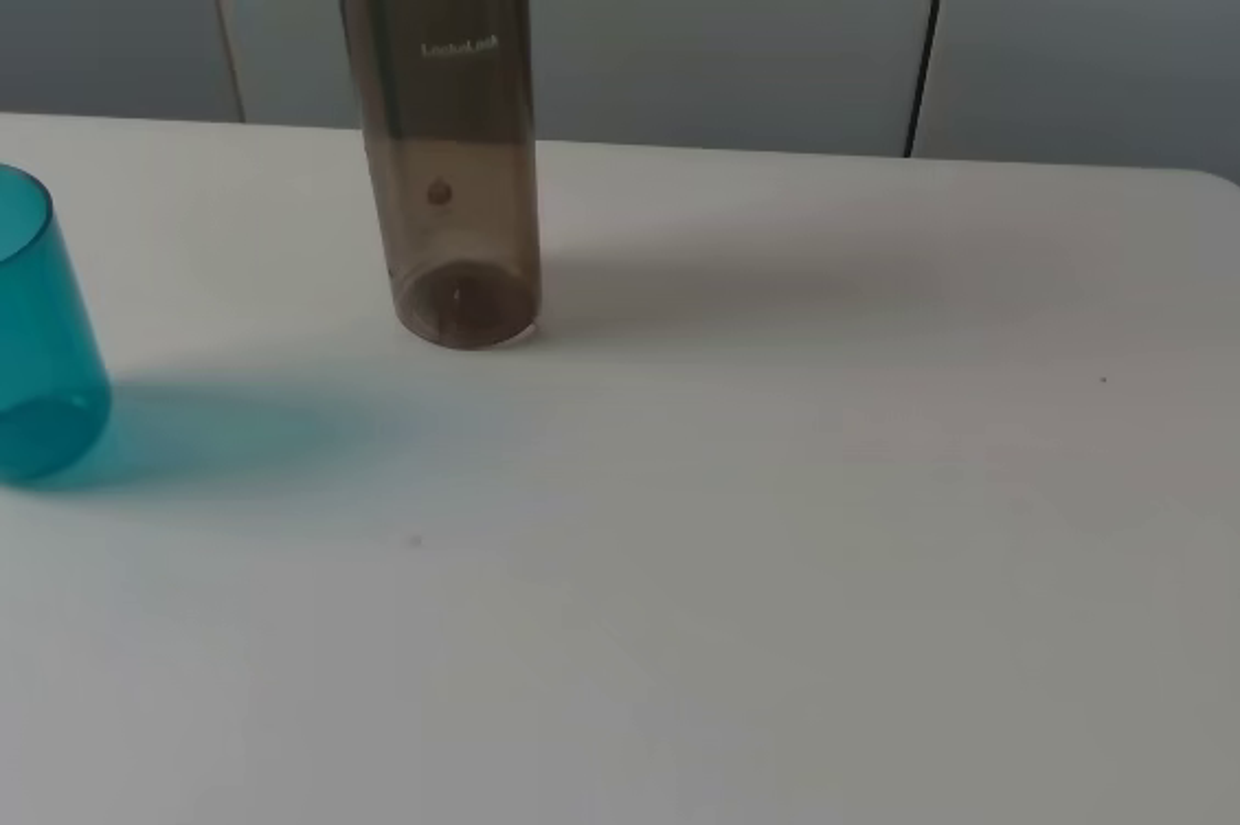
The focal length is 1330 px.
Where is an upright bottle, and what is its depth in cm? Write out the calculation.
Position in the image: (444, 178)
Edge pixels: (372, 177), (534, 170)
Size in pixels = sqrt((534 - 372)^2 + (177 - 170)^2) = 162 px
Physical size ≈ 5.4 cm
Distance from the camera = focal length * physical size / size in pixels = 1330 * 5.4 / 162 = 44.3 cm
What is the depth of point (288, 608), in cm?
41.0
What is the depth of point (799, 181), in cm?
59.8
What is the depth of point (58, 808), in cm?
36.0
